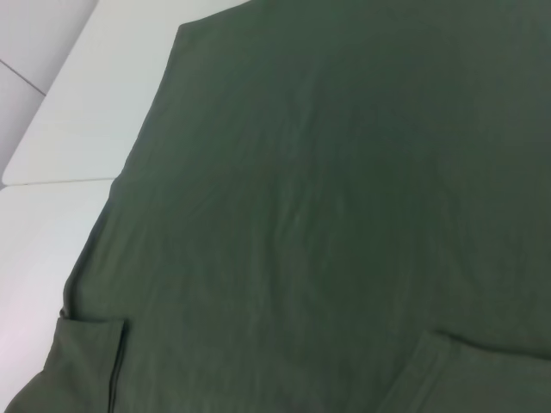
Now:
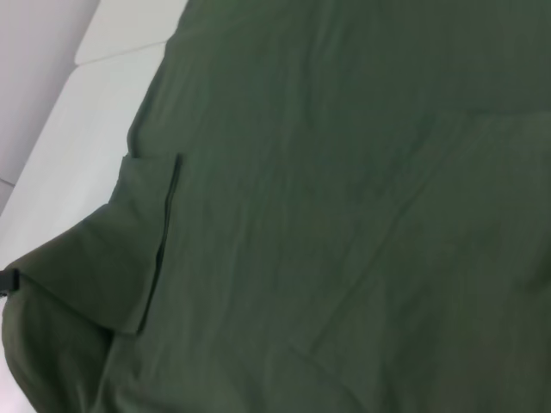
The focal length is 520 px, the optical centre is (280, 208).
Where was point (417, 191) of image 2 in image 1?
out of view
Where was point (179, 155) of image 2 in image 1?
[126, 322]
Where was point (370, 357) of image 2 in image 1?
out of view
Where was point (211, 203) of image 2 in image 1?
[165, 395]
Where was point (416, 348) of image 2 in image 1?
out of view
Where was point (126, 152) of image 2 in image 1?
[62, 307]
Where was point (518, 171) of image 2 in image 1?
out of view
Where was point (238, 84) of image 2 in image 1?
[197, 249]
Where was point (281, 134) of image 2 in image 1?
[247, 321]
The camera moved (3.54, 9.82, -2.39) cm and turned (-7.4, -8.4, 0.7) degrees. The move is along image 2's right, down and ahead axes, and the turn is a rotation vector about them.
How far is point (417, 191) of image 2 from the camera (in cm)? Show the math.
Same point in image 1: out of view, so can't triangulate
Estimated depth ≈ 33.1 cm
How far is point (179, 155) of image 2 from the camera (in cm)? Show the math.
Same point in image 1: (126, 322)
Lens distortion: small
Corrected for the turn = (126, 322) rotated by (7.4, 8.4, -0.7) degrees = (209, 252)
Disparity in y = 252 − 155 = 97 px
Pixels from centre = 252 − 208 = 44 px
Depth = (focal length × move down − pixels from centre × move ahead) / disparity = (520 × 9.82 − 44 × (-2.39)) / 97 = (5106.4 − (-105.16)) / 97 = 5211.56 / 97 = 53.7 cm
